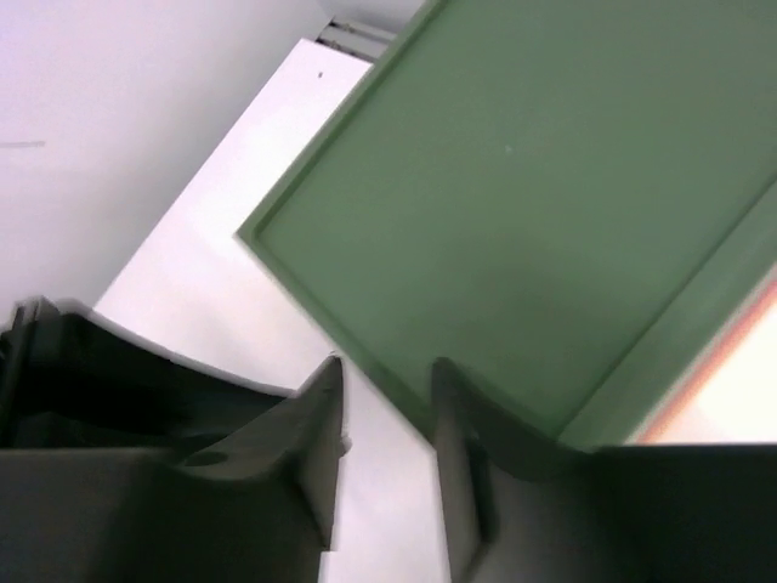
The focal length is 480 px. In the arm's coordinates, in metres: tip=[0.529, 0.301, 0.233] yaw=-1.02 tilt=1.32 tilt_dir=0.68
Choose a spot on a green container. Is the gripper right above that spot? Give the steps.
Green container: at (536, 203)
Where the gripper would land: (415, 382)
Gap right in the picture ≈ 0.050 m
Gap up in the picture ≈ 0.057 m
Picture right, in the arm's axes = (cos(yaw), sin(yaw)) = (cos(-1.02), sin(-1.02)) = (0.523, -0.852)
Picture up, in the arm's axes = (-sin(yaw), cos(yaw)) = (0.852, 0.523)
Move = gap right × picture right + gap up × picture up = 0.050 × (0.523, -0.852) + 0.057 × (0.852, 0.523) = (0.075, -0.013) m
Target = tip + move = (0.529, 0.301) + (0.075, -0.013) = (0.604, 0.288) m
Distance to move = √(0.075² + (-0.013)²) = 0.076 m
Lined up (within 0.02 m)? 0.076 ≥ 0.02, so no
